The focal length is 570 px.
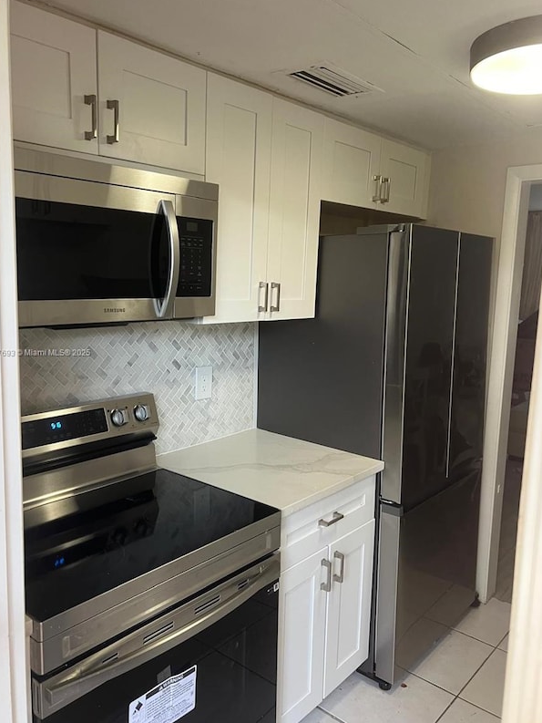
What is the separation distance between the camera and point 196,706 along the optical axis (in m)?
1.47

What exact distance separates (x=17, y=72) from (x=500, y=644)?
2.83m

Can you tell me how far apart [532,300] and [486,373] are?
219 cm

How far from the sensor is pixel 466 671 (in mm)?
2405

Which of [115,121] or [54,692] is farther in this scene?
[115,121]

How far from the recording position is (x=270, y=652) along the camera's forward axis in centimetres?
171

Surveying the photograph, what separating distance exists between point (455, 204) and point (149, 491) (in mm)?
1979

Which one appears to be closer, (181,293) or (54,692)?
(54,692)

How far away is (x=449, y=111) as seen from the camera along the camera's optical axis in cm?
218

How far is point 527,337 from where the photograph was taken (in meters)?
4.50

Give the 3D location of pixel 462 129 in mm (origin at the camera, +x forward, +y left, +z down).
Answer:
(2427, -812, -987)

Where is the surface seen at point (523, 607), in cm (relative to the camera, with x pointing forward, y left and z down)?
(60, -26, 25)

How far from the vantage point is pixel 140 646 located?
4.32 ft

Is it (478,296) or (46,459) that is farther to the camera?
(478,296)

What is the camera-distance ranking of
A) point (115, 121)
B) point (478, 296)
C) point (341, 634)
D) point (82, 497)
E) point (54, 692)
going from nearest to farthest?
point (54, 692), point (115, 121), point (82, 497), point (341, 634), point (478, 296)

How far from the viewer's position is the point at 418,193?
2.78 m

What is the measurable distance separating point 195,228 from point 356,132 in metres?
1.00

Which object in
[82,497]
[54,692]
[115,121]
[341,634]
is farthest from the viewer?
[341,634]

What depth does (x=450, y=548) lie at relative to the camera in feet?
8.21

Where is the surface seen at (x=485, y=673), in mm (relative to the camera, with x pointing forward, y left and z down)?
(2395, -888, 1287)

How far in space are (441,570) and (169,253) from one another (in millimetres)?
1778

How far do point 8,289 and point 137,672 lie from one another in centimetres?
92

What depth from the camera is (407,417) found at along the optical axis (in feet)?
6.84
